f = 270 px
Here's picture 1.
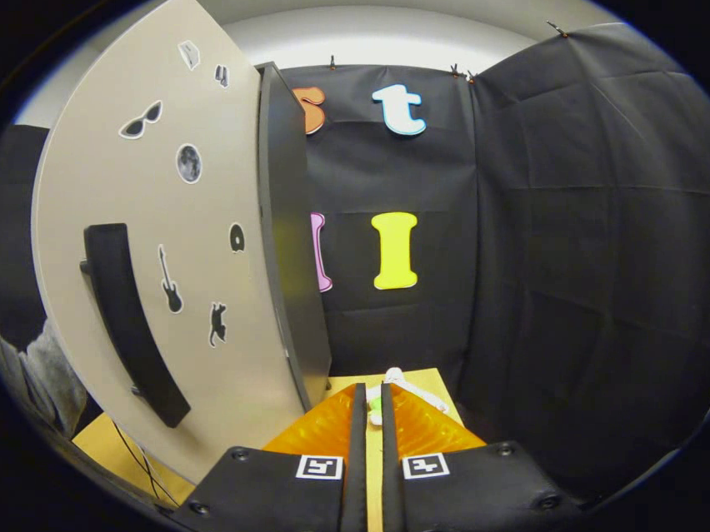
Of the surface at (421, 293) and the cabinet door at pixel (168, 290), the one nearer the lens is the cabinet door at pixel (168, 290).
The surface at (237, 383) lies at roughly 10 in from the camera.
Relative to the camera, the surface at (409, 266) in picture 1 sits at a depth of 38 in.
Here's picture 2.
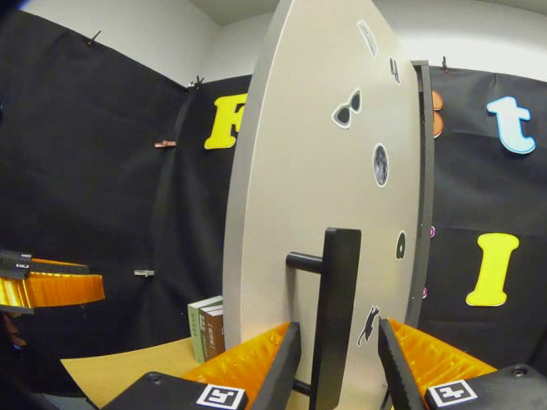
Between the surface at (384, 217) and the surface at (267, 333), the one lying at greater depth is the surface at (384, 217).
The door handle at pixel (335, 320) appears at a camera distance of 5 in.
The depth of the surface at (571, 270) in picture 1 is 22 in.
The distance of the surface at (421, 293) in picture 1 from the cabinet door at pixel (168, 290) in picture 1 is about 36 in.
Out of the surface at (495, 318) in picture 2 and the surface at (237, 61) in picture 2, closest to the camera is the surface at (495, 318) in picture 2.
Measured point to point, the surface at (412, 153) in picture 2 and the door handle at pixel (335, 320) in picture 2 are 12 in apart.
